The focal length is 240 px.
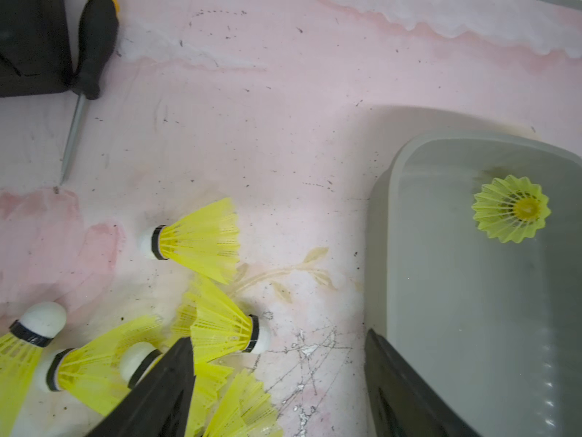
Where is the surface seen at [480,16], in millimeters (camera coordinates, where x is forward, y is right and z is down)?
(337, 256, -256)

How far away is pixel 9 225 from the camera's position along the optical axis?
18.4 centimetres

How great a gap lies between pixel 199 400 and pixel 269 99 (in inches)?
9.96

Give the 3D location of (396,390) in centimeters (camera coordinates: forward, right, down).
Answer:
(7.6, 3.1, 4.8)

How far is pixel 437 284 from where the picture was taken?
272 mm

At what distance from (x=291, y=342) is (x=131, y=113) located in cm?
24.5

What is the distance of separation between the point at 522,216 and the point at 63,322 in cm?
42.9

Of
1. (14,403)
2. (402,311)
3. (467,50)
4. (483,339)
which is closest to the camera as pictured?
(14,403)

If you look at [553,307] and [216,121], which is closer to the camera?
[216,121]

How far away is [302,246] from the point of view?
241 millimetres

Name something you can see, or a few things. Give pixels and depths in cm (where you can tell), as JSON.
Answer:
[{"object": "screwdriver", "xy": [87, 57], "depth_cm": 19.2}, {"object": "pink floral mat", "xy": [277, 133], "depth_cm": 24.7}, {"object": "black hard case", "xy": [0, 45], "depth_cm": 14.7}, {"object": "grey storage box", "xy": [377, 243]}]

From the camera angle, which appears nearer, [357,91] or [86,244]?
[86,244]

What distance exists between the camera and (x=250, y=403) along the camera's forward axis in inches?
8.48

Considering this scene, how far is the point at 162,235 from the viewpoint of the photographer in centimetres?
18.7

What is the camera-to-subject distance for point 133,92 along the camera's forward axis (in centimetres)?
21.7

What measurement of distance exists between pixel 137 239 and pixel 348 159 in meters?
0.215

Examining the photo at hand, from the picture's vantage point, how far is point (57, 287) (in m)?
0.188

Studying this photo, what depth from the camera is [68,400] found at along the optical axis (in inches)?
7.23
